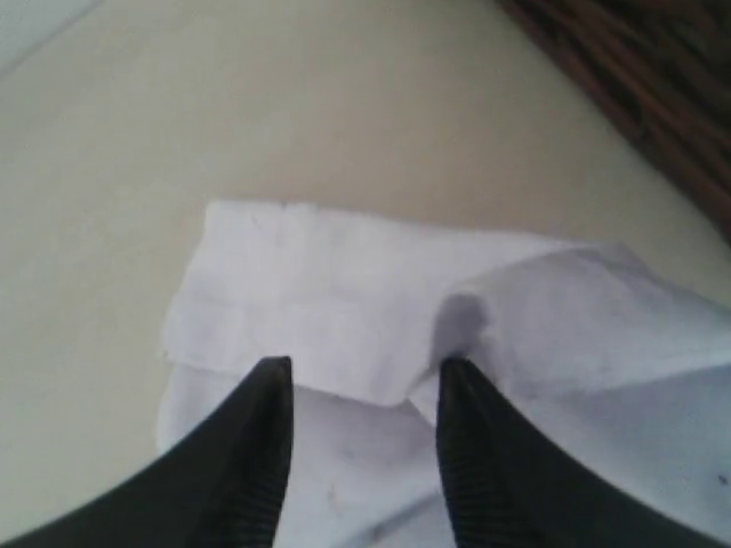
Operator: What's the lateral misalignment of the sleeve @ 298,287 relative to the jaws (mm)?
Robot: 23 millimetres left
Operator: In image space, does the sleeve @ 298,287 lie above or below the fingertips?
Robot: above
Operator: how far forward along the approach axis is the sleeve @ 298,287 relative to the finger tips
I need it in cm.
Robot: 6.8 centimetres
